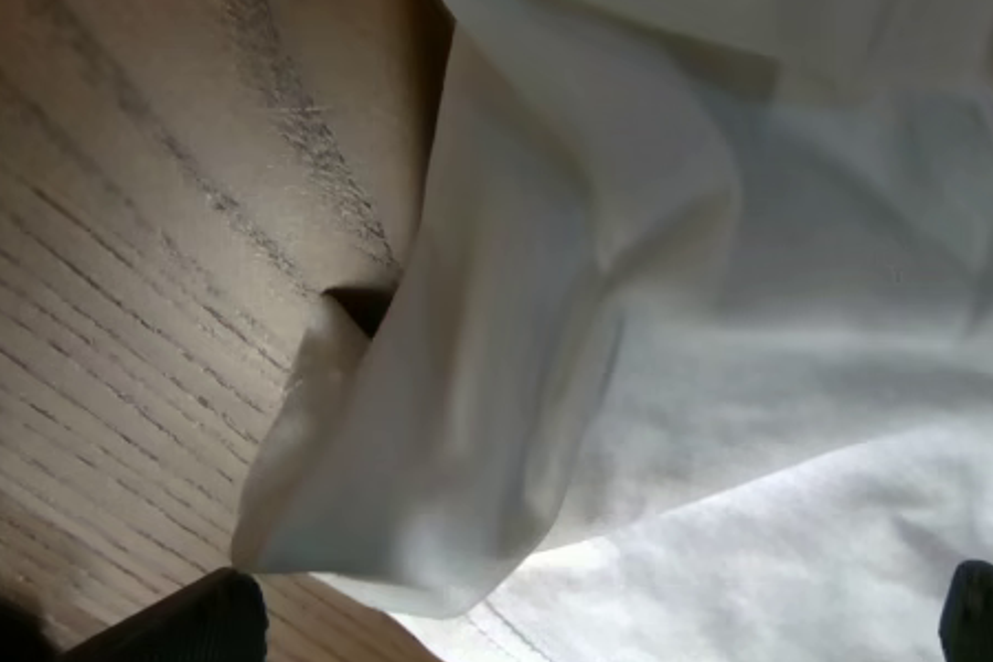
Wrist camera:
Q1. In the wrist camera, up or down from the end effector centerline, how far is the white fabric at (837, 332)? No need to be exact.
A1. up 2 centimetres

Q2. Which way, and how far, should the hand shift sideways to be centered on the white fabric?
A: left 5 centimetres
B: right 5 centimetres
A2. B

Q3. How far should the end effector advance along its axis to be level with the white fabric?
A: 8 centimetres
B: 5 centimetres
C: 3 centimetres
D: 13 centimetres
A3. B

